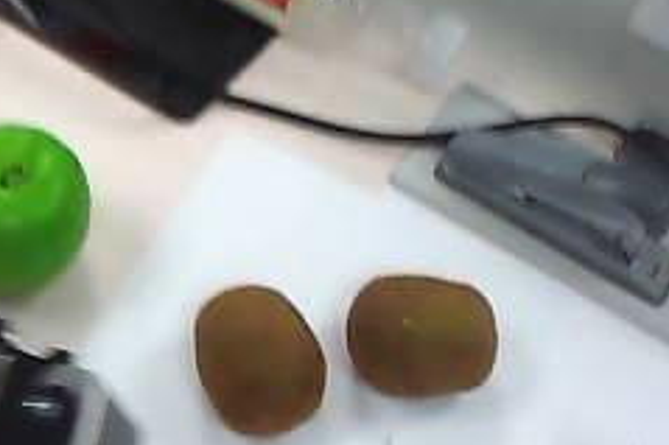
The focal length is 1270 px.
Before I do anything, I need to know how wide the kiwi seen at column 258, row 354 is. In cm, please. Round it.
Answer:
5
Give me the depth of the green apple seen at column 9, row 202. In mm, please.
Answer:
584
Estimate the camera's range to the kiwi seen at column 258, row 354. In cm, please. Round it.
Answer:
57
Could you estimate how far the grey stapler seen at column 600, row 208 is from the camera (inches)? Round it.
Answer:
25
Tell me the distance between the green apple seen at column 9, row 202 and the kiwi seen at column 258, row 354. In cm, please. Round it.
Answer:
13
